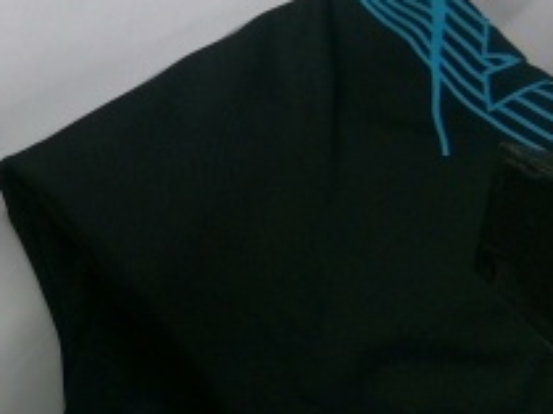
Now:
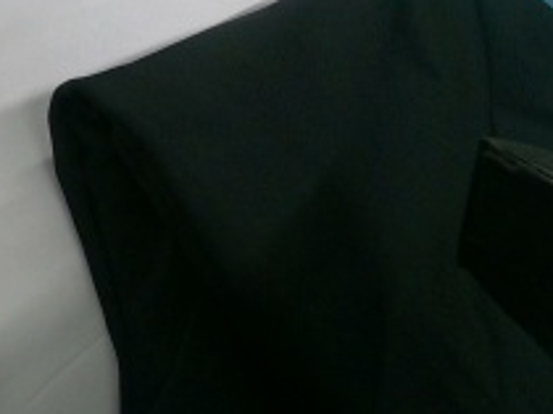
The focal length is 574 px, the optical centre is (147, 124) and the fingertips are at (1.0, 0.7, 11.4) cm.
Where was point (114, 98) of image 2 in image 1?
[36, 168]
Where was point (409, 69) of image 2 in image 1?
[268, 104]
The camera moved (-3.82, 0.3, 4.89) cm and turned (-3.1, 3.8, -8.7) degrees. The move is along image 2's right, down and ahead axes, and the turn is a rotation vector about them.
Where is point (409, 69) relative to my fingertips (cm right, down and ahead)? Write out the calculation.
Match in image 1: (268, 104)
Lens distortion: small
With the camera's turn undone = (268, 104) rotated by (3.1, -3.8, 8.7) degrees = (233, 89)
Parallax in x = 233 − 409 = -176 px
Pixels from centre = 233 − 147 = 86 px
Depth = (focal length × move right − pixels from centre × move ahead) / parallax = (574 × (-3.82) − 86 × 4.89) / (-176) = (-2192.68 − 420.54) / (-176) = -2613.22 / (-176) = 14.8 cm
Right of the camera = (x − centre x) × depth / focal length = (409 − 147) × 14.8 / 574 = 6.8 cm
Down from the camera = (y − centre y) × depth / focal length = (69 − 124) × 14.8 / 574 = -1.4 cm
Offset = (right, down, depth) − fingertips = (6.8, -1.4, 14.8) − (1.0, 0.7, 11.4) = (5.8, -2.1, 3.4) cm
Between the fingers? no
